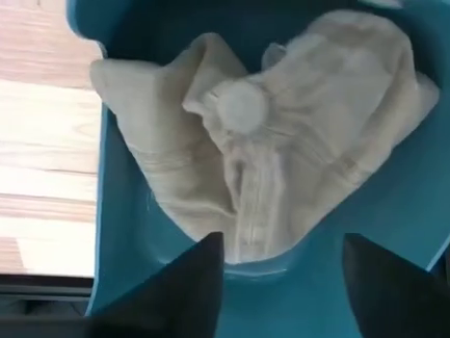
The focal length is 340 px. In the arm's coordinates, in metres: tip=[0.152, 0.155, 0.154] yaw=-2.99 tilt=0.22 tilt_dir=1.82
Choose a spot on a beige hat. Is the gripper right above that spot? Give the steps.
Beige hat: at (258, 135)
Where the gripper would land: (278, 160)
Error right in the image ≈ -0.009 m
Error up in the image ≈ 0.012 m
Image right, in the arm's axes = (cos(yaw), sin(yaw)) = (cos(-2.99), sin(-2.99)) = (-0.989, -0.151)
Image up, in the arm's axes = (-sin(yaw), cos(yaw)) = (0.151, -0.989)
Move = error right × image right + error up × image up = -0.009 × (-0.989, -0.151) + 0.012 × (0.151, -0.989) = (0.011, -0.011) m
Target = tip + move = (0.152, 0.155) + (0.011, -0.011) = (0.163, 0.144) m
Distance to move = √(0.011² + (-0.011)²) = 0.016 m
Lined up (within 0.02 m)? 0.016 < 0.02, so yes
